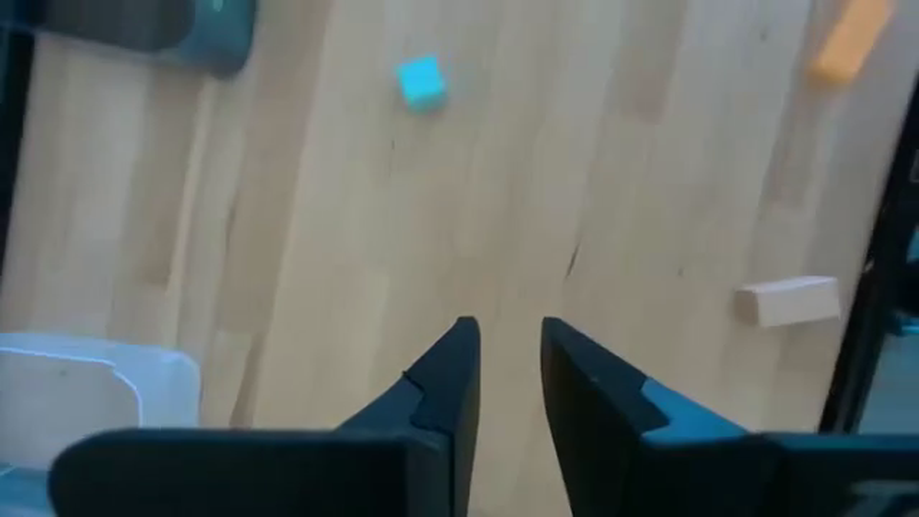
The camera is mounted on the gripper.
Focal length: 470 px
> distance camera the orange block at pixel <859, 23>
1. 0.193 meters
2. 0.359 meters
2
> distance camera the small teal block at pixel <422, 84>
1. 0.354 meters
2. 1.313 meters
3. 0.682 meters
1
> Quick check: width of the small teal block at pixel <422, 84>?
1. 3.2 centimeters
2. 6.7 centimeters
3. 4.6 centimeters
1
